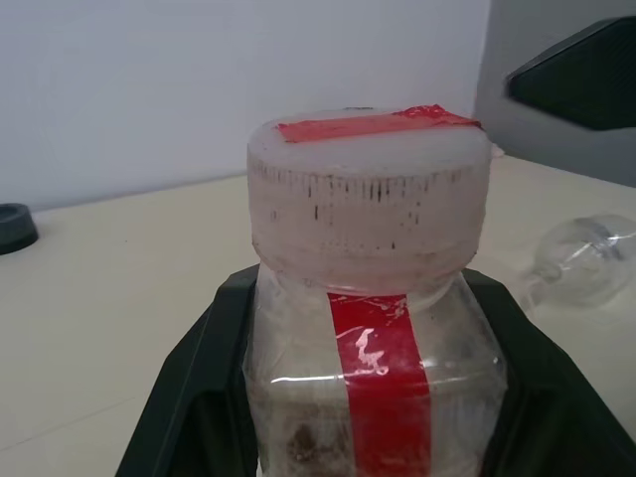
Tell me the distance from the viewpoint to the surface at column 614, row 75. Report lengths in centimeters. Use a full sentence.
The surface at column 614, row 75 has a depth from the camera of 9.0 centimeters.
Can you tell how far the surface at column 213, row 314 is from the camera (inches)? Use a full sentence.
The surface at column 213, row 314 sits 2.7 inches from the camera.
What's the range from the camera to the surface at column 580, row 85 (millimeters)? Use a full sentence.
The surface at column 580, row 85 sits 90 millimeters from the camera.
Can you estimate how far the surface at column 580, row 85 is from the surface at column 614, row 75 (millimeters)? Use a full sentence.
Between the surface at column 614, row 75 and the surface at column 580, row 85, the distance is 8 millimeters.
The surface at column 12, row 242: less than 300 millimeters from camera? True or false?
False.
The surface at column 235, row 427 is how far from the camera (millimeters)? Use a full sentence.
Measured from the camera, the surface at column 235, row 427 is 61 millimeters away.
